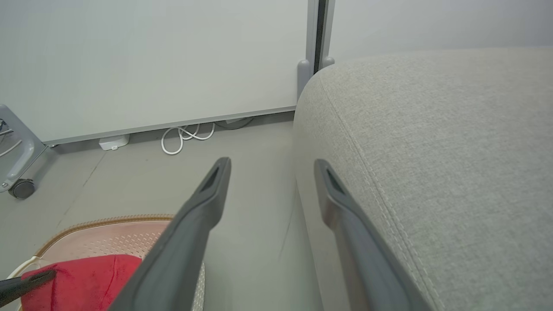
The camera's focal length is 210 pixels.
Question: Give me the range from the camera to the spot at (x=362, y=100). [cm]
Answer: 27.4 centimeters.

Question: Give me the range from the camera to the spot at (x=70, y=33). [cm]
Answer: 51.0 centimeters.

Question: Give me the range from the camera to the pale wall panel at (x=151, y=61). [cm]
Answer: 59.2 centimeters.

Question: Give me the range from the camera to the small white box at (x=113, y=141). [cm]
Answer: 76.6 centimeters.

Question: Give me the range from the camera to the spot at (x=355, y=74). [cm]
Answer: 32.8 centimeters.

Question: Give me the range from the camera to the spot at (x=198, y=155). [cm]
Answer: 73.1 centimeters.

